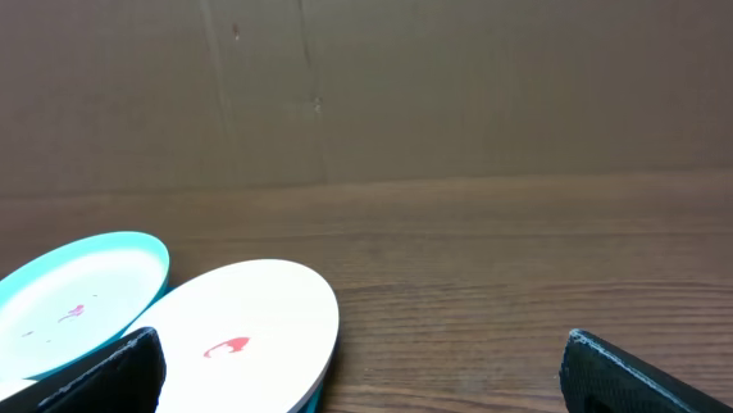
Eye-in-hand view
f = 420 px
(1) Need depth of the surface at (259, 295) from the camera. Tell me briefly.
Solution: About 0.376 metres from the camera.
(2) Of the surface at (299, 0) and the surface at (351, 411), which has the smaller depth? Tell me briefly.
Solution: the surface at (351, 411)
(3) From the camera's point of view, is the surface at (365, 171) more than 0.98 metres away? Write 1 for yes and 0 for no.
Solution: 0
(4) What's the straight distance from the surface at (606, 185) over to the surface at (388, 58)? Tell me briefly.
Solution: They're about 0.331 metres apart.
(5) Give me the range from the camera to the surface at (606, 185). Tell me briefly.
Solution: Around 0.542 metres.
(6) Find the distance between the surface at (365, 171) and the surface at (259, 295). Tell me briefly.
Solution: Roughly 0.301 metres in a straight line.
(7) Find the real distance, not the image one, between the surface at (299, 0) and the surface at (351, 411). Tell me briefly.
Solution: Just about 0.492 metres.
